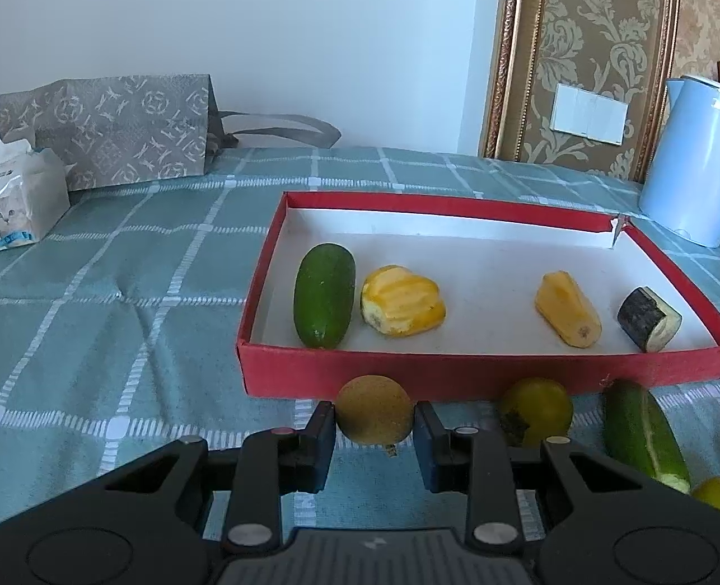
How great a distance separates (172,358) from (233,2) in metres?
0.652

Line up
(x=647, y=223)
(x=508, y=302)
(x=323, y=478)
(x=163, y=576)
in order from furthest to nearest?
(x=647, y=223), (x=508, y=302), (x=323, y=478), (x=163, y=576)

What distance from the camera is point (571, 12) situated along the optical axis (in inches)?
21.24

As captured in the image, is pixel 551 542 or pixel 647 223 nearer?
pixel 551 542

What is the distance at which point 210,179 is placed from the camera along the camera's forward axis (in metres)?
0.425

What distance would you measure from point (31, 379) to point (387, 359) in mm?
199

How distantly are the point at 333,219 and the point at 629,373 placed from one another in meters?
0.244

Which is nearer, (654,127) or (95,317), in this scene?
(95,317)

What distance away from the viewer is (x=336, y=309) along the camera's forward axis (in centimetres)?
21.1

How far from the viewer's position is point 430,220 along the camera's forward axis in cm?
34.2

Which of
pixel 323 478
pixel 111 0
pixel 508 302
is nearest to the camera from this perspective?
pixel 323 478

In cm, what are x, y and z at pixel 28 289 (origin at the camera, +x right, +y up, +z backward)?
(-25.6, 0.6, -24.8)

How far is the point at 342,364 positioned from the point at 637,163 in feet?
2.772

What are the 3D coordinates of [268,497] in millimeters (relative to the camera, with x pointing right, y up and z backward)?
(-17, -38, -70)

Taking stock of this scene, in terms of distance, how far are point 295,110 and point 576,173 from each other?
490 mm

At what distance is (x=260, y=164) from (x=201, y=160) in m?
0.086

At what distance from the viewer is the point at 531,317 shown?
0.259 meters

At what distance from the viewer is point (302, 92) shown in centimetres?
67.3

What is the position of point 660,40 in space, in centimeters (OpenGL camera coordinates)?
(58.6, 51.4, -55.6)

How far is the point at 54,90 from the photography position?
1.132 ft

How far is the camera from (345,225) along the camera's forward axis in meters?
0.339

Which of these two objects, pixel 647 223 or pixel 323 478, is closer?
pixel 323 478

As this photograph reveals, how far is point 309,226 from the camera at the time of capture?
33.5 cm
